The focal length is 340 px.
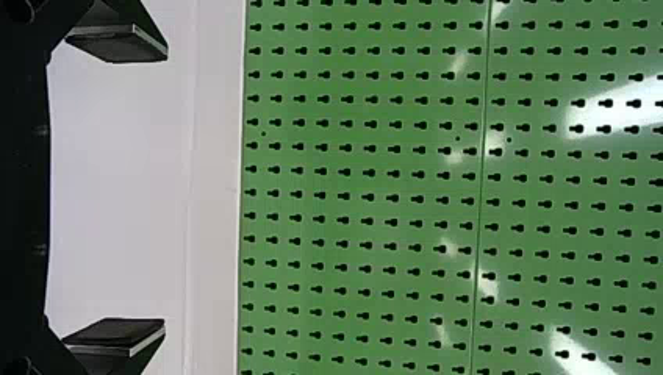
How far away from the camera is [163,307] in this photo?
1.562 ft

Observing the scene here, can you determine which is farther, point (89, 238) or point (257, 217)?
point (257, 217)

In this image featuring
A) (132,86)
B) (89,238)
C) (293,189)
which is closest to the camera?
(89,238)

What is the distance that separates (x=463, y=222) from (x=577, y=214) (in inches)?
8.62

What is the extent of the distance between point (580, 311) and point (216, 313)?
0.711 meters

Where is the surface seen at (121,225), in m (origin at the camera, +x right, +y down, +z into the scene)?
(-0.251, 0.042, 0.396)

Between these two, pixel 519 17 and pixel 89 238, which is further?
pixel 519 17

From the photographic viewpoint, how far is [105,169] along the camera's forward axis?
14.65 inches

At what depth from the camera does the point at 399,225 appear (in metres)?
0.692

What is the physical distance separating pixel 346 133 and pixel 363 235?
0.213 metres

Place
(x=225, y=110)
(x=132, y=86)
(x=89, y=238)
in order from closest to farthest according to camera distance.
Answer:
(x=89, y=238)
(x=132, y=86)
(x=225, y=110)

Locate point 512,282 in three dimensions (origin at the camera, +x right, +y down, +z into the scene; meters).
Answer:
(0.359, 0.184, 0.672)

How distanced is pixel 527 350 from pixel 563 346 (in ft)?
0.228

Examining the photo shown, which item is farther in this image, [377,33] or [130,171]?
[377,33]

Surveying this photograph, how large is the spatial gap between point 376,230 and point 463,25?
1.460 feet

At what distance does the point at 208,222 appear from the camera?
59.2cm

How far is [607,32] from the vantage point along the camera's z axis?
63.7 cm

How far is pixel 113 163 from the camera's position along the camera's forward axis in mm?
381

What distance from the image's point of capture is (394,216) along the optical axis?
0.693 m

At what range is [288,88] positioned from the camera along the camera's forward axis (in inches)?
27.81

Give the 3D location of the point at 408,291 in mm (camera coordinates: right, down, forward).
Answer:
(156, 208, 695)

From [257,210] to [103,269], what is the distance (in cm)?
35.8

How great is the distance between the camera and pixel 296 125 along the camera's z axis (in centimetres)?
70.9
